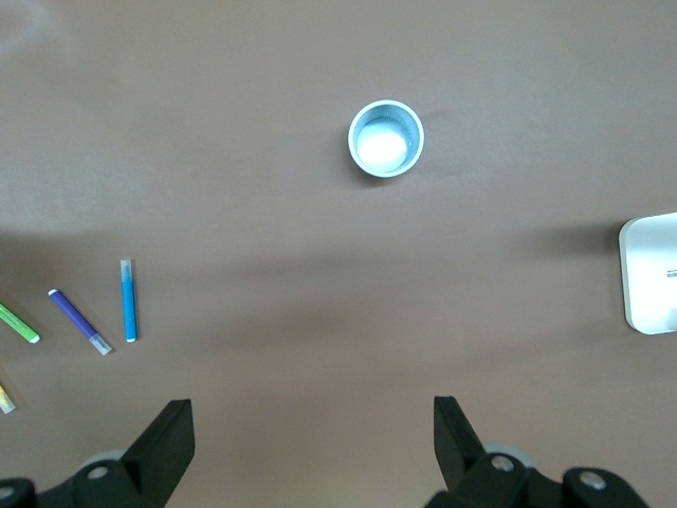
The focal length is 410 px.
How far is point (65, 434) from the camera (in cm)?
69.4
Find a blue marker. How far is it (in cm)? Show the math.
Location: (57, 296)
Edges: (51, 290), (107, 352)
Size in the image = √((107 − 51)² + (352 − 290)²) = 84 px
Real size ≈ 13.1 cm
Depth = focal length × real size ÷ size in the image = 410 × 13.1 ÷ 84 = 63.9 cm
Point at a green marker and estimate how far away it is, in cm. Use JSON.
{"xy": [7, 316], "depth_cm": 65.3}
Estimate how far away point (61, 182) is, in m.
0.624
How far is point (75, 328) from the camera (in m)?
0.661
